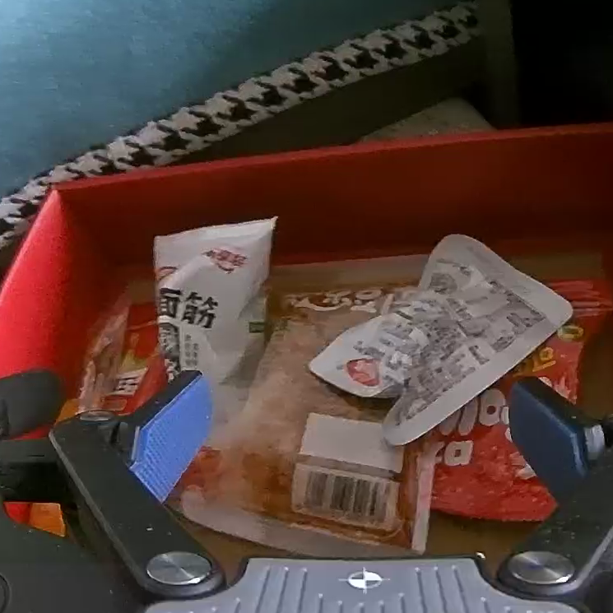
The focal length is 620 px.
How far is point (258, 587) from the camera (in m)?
0.055
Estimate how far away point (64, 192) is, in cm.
28.3
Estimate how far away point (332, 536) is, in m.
0.189
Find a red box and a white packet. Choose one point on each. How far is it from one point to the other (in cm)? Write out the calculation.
Red box: pixel (559, 188), depth ~ 24.5 cm
White packet: pixel (211, 272), depth ~ 24.4 cm
Difference in the image plane ~ 14.6 cm
Depth difference = 24.5 - 24.4 = 0.1 cm
Total distance = sqrt(difference in the image plane**2 + depth difference**2) = sqrt(14.6**2 + 0.1**2) = 14.6 cm
